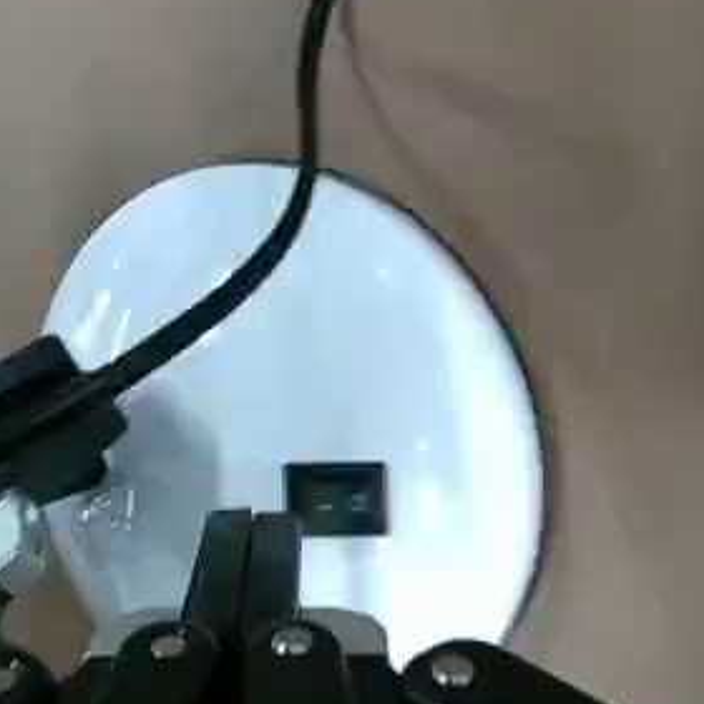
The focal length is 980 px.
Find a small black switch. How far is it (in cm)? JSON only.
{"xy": [338, 496], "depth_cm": 21.1}
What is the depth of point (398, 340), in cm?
20.6
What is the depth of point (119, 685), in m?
0.101
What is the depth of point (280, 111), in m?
0.231
